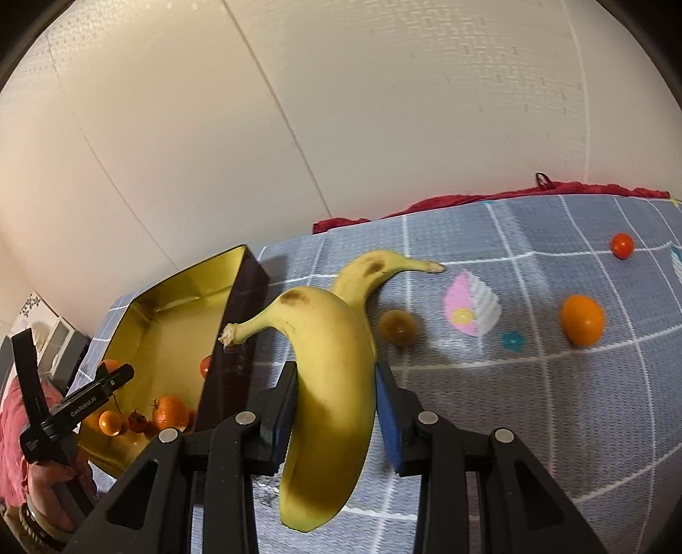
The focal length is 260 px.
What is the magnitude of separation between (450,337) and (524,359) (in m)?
0.061

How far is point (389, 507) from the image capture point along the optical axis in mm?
117

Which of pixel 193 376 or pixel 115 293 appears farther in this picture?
pixel 115 293

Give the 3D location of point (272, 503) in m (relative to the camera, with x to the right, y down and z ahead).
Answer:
(-0.045, 0.145, 0.138)

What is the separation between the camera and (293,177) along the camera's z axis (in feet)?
1.069

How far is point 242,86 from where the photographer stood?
0.746ft

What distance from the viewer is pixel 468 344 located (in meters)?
0.171

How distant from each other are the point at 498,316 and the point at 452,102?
23.5 centimetres

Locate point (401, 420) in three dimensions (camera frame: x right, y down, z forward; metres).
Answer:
(0.022, 0.040, 0.077)

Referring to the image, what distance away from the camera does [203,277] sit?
326 millimetres

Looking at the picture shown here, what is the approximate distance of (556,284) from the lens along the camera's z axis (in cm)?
16.5

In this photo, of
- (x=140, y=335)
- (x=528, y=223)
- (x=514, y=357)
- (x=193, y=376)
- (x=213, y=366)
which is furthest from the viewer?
(x=140, y=335)

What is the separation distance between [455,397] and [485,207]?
0.719ft

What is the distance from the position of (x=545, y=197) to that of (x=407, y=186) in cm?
18.3

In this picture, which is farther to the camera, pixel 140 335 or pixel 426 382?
pixel 140 335

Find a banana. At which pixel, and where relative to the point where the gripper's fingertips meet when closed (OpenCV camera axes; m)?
[330,383], offset (-0.003, -0.002, -0.029)

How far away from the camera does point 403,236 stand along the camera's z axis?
0.275 metres

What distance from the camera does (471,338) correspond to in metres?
0.173
